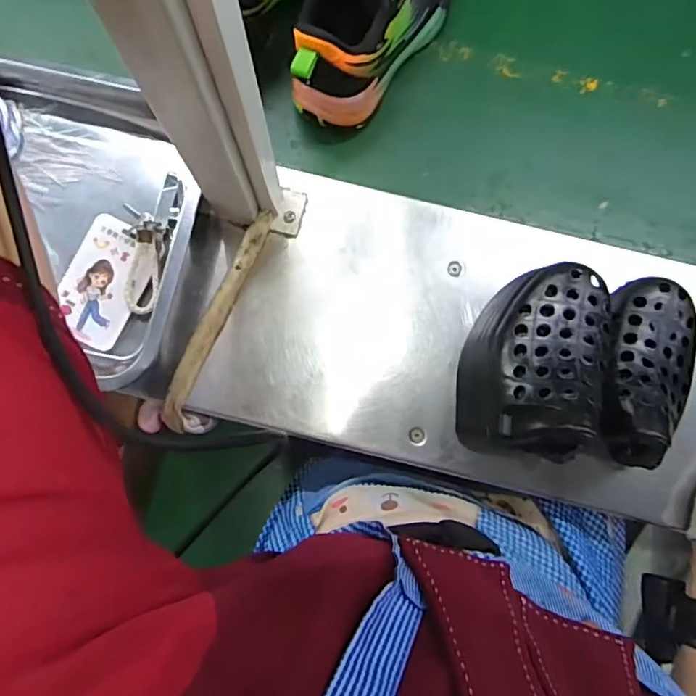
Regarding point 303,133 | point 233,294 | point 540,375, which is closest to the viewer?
point 540,375

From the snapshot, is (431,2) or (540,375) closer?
(540,375)

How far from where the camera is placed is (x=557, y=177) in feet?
1.779

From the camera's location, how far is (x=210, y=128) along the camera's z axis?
335 millimetres

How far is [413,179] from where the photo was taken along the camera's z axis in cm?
54.1

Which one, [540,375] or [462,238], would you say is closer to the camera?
[540,375]

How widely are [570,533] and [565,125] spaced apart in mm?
393

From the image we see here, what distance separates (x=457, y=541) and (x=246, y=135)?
31.5 cm

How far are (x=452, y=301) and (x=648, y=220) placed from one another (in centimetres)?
21.0

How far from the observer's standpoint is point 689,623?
44.1 centimetres

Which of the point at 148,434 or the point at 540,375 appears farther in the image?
the point at 148,434

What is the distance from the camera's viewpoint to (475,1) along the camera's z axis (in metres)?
0.851

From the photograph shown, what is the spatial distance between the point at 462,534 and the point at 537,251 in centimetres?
26.4

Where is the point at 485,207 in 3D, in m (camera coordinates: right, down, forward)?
(0.135, -0.138, 0.538)

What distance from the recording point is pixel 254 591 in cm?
20.2

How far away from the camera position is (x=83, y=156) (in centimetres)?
50.7

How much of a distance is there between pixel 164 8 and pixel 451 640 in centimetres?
29.1

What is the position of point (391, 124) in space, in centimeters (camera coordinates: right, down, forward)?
(4.2, -21.9, 53.7)

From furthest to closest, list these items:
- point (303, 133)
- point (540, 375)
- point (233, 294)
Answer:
point (303, 133) → point (233, 294) → point (540, 375)

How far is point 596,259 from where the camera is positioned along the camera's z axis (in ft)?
1.633

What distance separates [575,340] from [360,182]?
26.5cm

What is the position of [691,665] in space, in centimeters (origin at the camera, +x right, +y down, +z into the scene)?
(26.8, 24.8, 42.7)

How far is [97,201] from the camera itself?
49.7 centimetres
